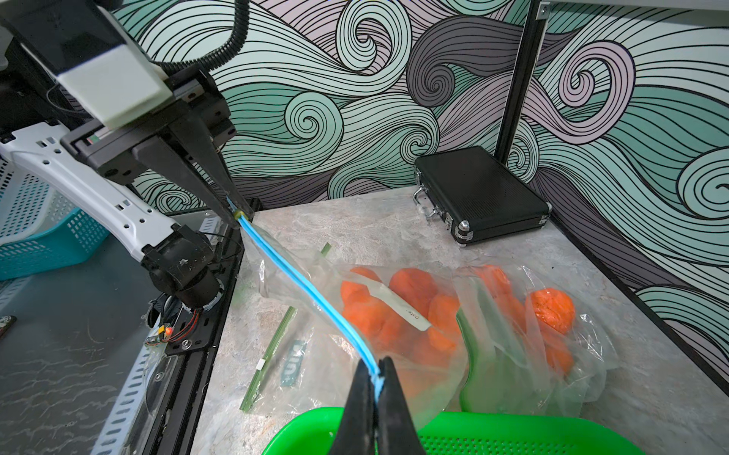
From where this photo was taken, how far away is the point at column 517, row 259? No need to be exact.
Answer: The z-distance from the camera to the point at column 517, row 259 is 53 cm.
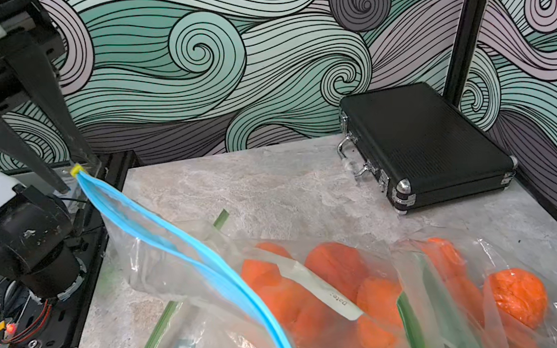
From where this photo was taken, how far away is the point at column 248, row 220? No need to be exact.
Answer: The z-distance from the camera to the point at column 248, row 220 is 57 cm.
